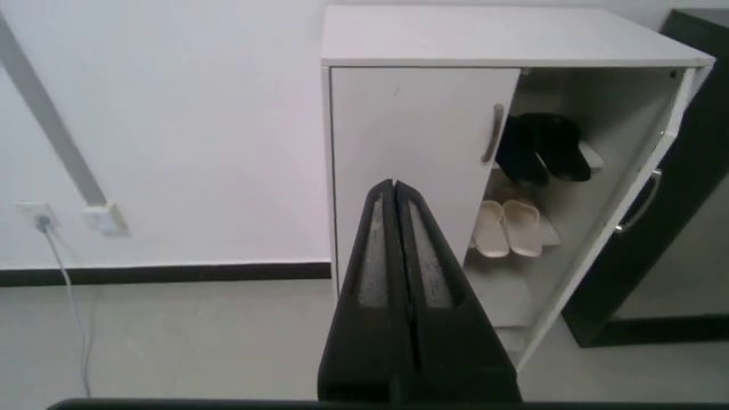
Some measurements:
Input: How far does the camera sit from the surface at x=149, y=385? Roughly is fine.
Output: 95 cm
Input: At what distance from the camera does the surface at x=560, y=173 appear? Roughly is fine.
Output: 66 cm
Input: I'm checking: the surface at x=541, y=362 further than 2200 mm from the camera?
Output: no
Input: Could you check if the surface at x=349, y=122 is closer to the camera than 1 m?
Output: yes
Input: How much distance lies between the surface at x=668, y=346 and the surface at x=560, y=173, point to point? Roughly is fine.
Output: 83 cm
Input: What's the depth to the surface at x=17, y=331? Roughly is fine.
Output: 104 cm
